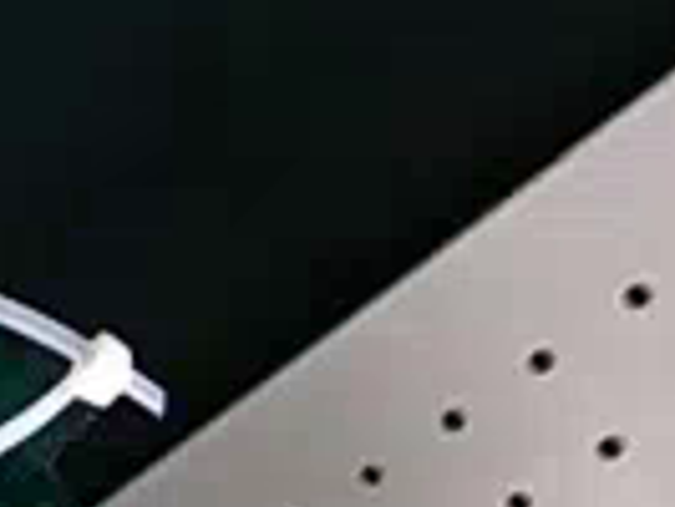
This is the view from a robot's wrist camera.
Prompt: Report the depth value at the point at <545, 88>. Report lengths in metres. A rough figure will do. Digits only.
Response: 0.32

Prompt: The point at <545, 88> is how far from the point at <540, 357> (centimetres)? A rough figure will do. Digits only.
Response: 7

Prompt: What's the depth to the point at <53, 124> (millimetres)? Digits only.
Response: 347

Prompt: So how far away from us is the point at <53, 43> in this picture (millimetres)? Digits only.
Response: 344

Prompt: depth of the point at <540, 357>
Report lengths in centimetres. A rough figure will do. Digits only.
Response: 31

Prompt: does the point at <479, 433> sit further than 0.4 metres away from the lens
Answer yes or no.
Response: no

